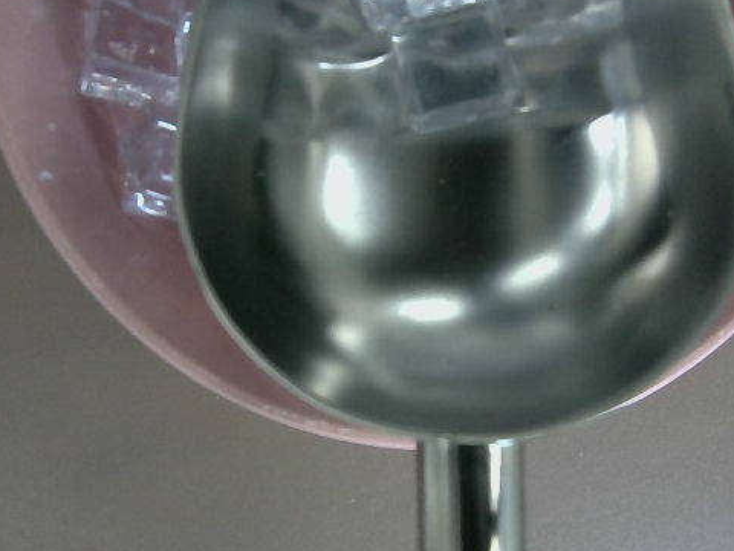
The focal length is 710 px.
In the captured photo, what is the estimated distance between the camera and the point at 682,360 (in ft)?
0.398

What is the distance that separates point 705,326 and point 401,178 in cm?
6.2

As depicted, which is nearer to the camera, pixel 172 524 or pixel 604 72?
pixel 604 72

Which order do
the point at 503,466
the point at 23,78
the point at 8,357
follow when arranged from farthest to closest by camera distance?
1. the point at 8,357
2. the point at 23,78
3. the point at 503,466

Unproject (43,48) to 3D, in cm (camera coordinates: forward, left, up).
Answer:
(16.4, 7.3, 5.1)

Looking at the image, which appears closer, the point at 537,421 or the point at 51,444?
the point at 537,421

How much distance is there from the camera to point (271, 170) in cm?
13.4

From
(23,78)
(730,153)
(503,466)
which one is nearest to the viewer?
(503,466)

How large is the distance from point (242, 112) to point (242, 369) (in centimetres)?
6.1

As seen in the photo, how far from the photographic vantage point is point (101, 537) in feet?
0.872

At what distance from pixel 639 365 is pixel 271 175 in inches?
2.96

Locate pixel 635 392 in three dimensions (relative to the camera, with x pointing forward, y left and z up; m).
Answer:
(0.120, -0.046, -0.020)

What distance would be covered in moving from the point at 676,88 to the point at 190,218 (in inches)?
3.71

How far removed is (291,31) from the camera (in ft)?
0.462

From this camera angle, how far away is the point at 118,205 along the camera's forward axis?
0.579 ft

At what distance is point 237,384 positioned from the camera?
0.159 m

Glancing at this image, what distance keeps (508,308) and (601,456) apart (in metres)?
0.168

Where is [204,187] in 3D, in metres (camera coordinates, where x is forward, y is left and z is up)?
(0.125, 0.028, 0.015)

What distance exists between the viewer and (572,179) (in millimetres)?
134

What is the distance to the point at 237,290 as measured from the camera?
0.123 m

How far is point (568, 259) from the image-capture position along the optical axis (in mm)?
132

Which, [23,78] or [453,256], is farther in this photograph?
[23,78]
